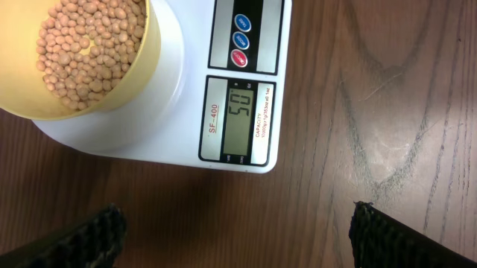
> The display at (241, 96) — how wide is it in reality?
2.0 cm
